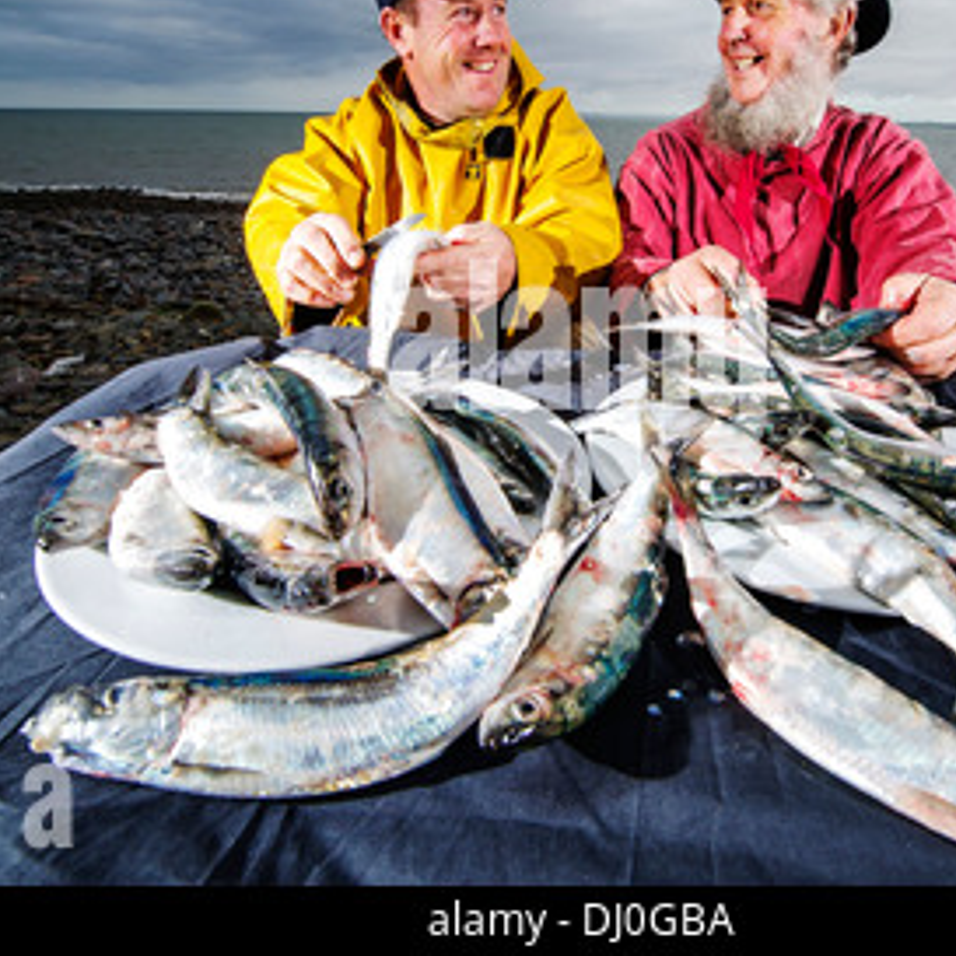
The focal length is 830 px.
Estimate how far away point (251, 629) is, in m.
0.45
